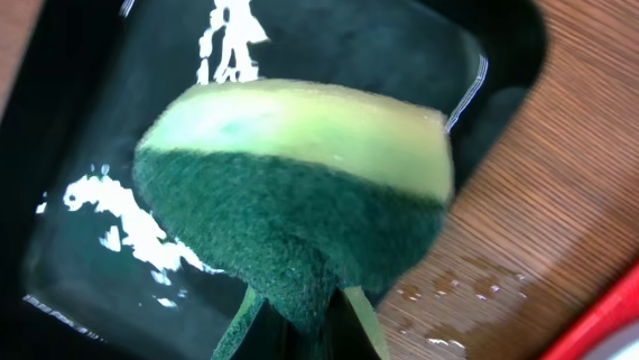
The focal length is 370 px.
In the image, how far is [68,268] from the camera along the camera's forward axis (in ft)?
0.686

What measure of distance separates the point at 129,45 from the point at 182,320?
6.12 inches

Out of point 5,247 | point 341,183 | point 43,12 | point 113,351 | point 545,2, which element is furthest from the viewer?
point 113,351

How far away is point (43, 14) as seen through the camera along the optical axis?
14.4cm

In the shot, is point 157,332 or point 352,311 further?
point 157,332

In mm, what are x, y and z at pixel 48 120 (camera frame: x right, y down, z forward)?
(-136, -30, 176)

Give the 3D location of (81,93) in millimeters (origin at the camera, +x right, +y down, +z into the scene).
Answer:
(-124, -45, 183)

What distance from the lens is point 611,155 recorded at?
0.183m

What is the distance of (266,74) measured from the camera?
7.11 inches

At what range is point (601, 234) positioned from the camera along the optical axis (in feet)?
0.627

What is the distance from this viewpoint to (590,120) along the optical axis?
181 millimetres

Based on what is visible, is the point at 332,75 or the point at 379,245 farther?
the point at 332,75

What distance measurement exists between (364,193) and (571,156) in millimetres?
160

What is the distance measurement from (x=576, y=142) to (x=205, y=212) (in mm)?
186

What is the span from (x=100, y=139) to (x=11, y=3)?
82 mm

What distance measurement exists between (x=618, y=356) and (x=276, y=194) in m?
0.223

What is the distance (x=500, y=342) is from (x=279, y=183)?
0.194 metres

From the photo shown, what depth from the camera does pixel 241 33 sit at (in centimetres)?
17.7

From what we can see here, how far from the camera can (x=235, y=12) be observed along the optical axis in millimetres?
176

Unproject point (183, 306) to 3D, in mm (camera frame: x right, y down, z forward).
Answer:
(-79, 74, 210)

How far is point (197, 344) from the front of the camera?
215 millimetres

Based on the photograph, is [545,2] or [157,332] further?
[157,332]

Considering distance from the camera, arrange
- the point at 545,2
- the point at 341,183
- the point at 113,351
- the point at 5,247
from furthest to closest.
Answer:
the point at 113,351, the point at 5,247, the point at 545,2, the point at 341,183
